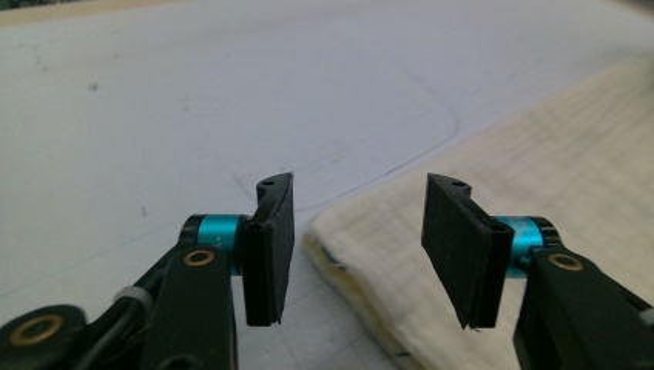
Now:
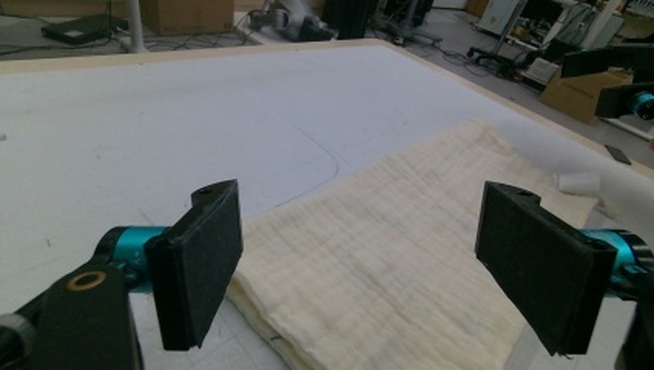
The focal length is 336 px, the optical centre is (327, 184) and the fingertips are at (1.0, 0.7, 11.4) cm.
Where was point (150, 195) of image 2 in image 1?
[242, 155]
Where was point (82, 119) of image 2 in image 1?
[167, 64]
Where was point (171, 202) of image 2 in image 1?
[265, 165]
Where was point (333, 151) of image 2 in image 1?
[455, 102]
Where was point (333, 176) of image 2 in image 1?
[454, 134]
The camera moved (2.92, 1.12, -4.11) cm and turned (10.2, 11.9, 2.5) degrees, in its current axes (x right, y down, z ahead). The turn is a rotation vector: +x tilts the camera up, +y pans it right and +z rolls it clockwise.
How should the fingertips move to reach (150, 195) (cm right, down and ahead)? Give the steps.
In image 1: (242, 155)
Lens distortion: small
With the camera's turn undone = (242, 155) rotated by (-10.2, -11.9, -2.5) degrees = (162, 221)
Shift in y = 221 - 195 = 26 px
Pixels from centre = 221 - 184 = 37 px
Depth = (focal length * move down - pixels from centre * move ahead) / shift = (336 * 1.12 - 37 * (-4.11)) / 26 = (376.32 - (-152.07)) / 26 = 528.39 / 26 = 20.3 cm
Right of the camera = (x - centre x) * depth / focal length = (150 - 327) * 20.3 / 336 = -10.7 cm
Down from the camera = (y - centre y) * depth / focal length = (195 - 184) * 20.3 / 336 = 0.7 cm
From the fingertips = (right, down, depth) - fingertips = (-10.7, 0.7, 20.3) - (1.0, 0.7, 11.4) = (-11.7, 0.0, 8.9) cm
Would closing now pinch that exact spot? no
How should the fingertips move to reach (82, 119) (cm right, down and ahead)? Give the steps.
In image 1: (167, 64)
Lens distortion: small
With the camera's turn undone = (167, 64) rotated by (-10.2, -11.9, -2.5) degrees = (77, 126)
Shift in y = 126 - 119 = 7 px, too small to triangulate
Depth by eye: about 24.2 cm
Right of the camera: about -17.8 cm
Down from the camera: about -4.8 cm
From the fingertips = (right, down, depth) - fingertips = (-17.8, -4.8, 24.2) - (1.0, 0.7, 11.4) = (-18.8, -5.5, 12.8) cm
Would closing now pinch that exact spot? no
